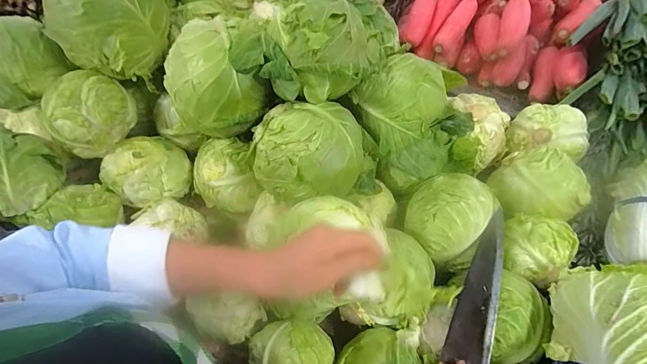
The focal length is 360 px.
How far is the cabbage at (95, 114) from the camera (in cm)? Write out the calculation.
Endpoints: (51, 85), (122, 141)
True size ≈ 15.1 cm
Apparent size = √((122 - 51)² + (141 - 85)²) = 90 px
Depth = focal length × true size / apparent size = 360 × 15.1 / 90 = 60.4 cm
